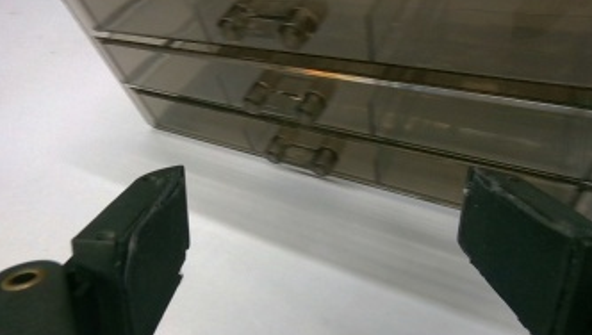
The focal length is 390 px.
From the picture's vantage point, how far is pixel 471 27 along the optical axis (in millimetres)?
108

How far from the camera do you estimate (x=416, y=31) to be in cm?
11.6

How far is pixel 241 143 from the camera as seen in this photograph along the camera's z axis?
8.31 inches

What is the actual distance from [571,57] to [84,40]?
37.6 cm

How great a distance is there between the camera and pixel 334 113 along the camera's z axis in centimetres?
15.6

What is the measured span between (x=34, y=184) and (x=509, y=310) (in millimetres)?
264

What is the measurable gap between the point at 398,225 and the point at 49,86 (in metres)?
0.30

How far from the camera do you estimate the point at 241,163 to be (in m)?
0.21

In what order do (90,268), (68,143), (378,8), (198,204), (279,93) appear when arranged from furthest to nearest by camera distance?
(68,143) > (198,204) > (279,93) > (378,8) > (90,268)

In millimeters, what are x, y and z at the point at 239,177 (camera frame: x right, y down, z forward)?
(-30, 5, 208)

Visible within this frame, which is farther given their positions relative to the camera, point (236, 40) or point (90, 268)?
point (236, 40)

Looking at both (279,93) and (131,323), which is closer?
(131,323)

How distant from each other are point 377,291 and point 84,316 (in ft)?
0.39

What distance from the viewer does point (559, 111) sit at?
0.11m

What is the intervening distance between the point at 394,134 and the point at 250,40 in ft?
0.22

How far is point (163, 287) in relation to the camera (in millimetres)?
78

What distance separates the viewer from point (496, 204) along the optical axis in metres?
0.08

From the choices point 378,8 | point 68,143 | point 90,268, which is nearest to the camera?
point 90,268

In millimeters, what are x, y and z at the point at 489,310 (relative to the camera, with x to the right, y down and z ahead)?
(71, 53, 143)

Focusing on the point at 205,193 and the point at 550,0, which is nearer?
the point at 550,0

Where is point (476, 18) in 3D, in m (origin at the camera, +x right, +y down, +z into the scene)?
(0.049, -0.040, 0.105)

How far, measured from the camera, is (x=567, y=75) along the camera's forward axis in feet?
0.35

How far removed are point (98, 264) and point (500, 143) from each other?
124 mm
